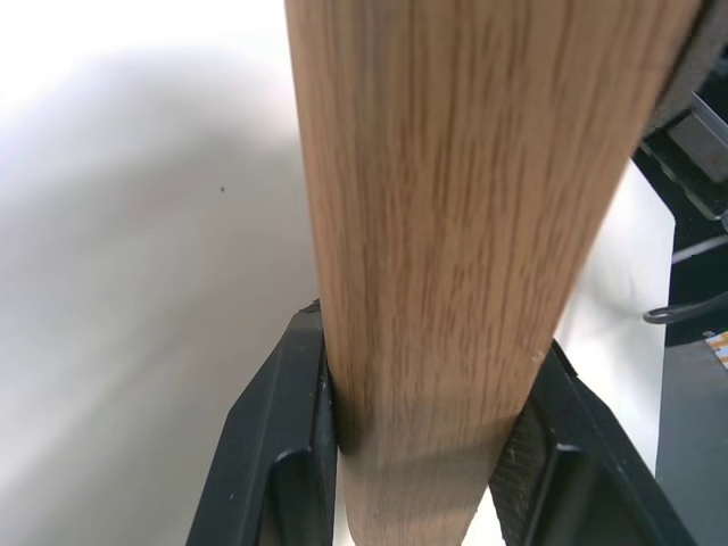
The additional distance from the camera to pixel column 71, row 411, beyond pixel column 347, row 283, is 5.3cm.
Along the camera's viewing axis, pixel column 491, row 439 is 6.8cm out.
The z-distance from the camera to pixel column 342, row 361 is 6.2cm.
